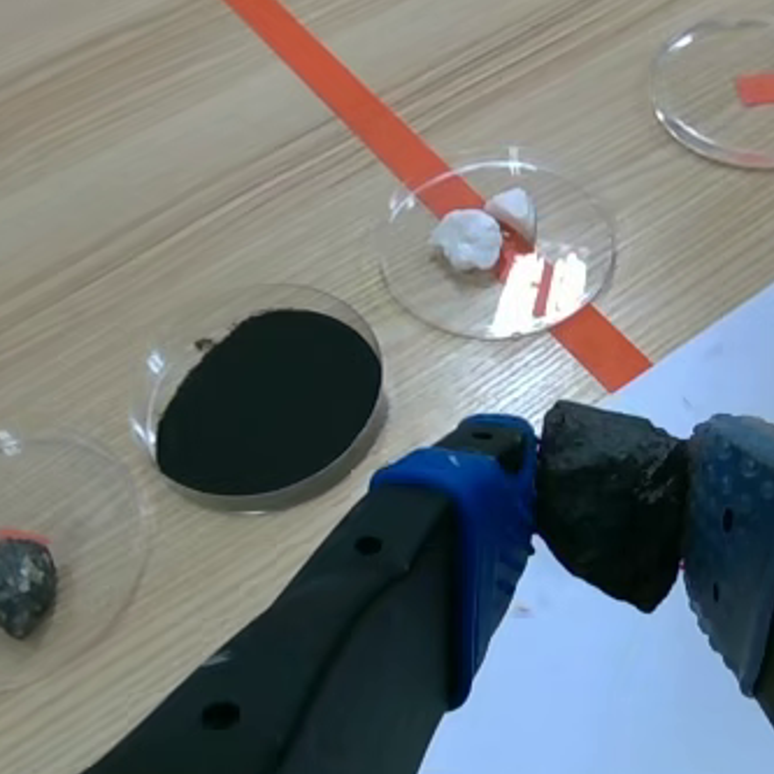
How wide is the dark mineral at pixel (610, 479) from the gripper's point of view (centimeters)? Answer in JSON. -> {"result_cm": 2.4}
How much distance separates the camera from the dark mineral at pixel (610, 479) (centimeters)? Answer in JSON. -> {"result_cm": 14.8}
